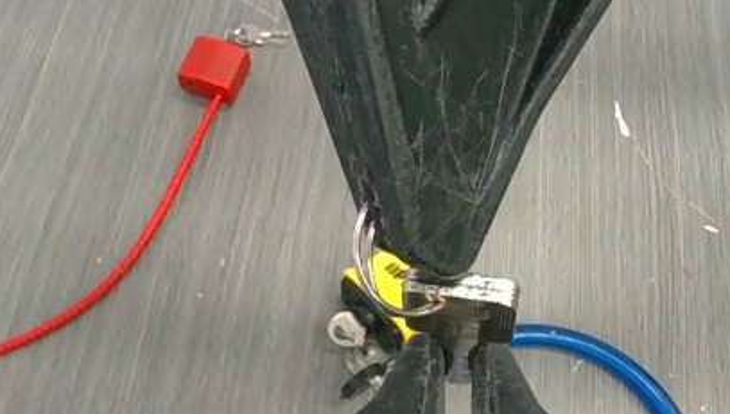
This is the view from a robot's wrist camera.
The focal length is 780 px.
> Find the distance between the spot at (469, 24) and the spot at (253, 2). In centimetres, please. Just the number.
43.6
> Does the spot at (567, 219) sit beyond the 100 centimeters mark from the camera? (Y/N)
N
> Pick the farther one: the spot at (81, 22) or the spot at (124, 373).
spot at (81, 22)
